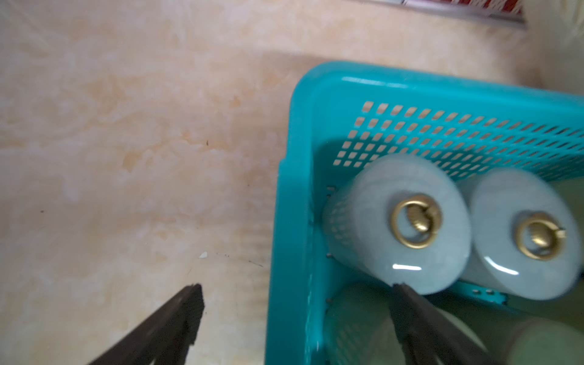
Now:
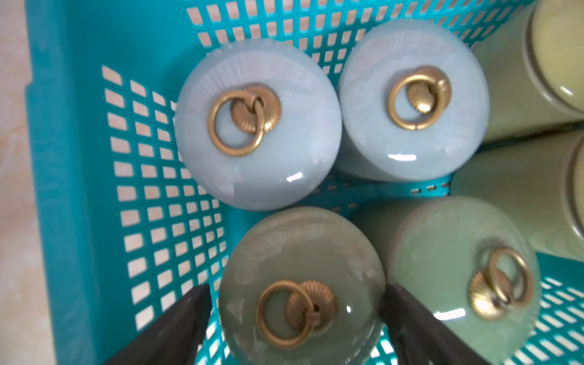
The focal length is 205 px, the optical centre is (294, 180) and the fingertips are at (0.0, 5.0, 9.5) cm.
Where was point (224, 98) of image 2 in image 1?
[408, 202]
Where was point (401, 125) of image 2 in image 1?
[524, 252]
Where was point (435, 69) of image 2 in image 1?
[553, 218]
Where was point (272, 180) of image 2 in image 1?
[426, 272]
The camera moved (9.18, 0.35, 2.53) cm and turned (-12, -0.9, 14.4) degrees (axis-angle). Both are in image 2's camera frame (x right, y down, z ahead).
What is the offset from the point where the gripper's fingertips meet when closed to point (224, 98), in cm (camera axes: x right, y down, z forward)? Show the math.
In image 1: (408, 202)
Lens distortion: small
With the camera's turn undone = (408, 202) rotated by (12, 0.9, -14.4) degrees = (410, 129)
Parallax in x = 410 - 224 = 186 px
Pixels from centre = 410 - 294 = 116 px
Depth = (focal length · move right - pixels from centre · move ahead) / parallax = (205 · 9.18 - 116 · 2.53) / 186 = (1881.9 - 293.48) / 186 = 1588.42 / 186 = 8.5 cm
Right of the camera ≈ -2.9 cm
Down from the camera ≈ -3.2 cm
Offset = (right, down, depth) - fingertips = (-2.9, -3.2, 8.5) - (0.0, 5.0, 9.5) = (-2.9, -8.2, -1.0) cm
Between the fingers? no
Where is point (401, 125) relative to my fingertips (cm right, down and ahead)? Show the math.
In image 1: (524, 252)
Lens distortion: small
With the camera's turn undone = (524, 252) rotated by (12, 0.9, -14.4) degrees = (532, 149)
Parallax in x = 532 - 401 = 131 px
Pixels from centre = 532 - 294 = 238 px
Depth = (focal length · move right - pixels from centre · move ahead) / parallax = (205 · 9.18 - 238 · 2.53) / 131 = (1881.9 - 602.14) / 131 = 1279.76 / 131 = 9.8 cm
Right of the camera = (x - centre x) · depth / focal length = (401 - 294) · 9.8 / 205 = 5.1 cm
Down from the camera = (y - centre y) · depth / focal length = (125 - 180) · 9.8 / 205 = -2.6 cm
Offset = (right, down, depth) - fingertips = (5.1, -2.6, 9.8) - (0.0, 5.0, 9.5) = (5.1, -7.6, 0.3) cm
Between the fingers? no
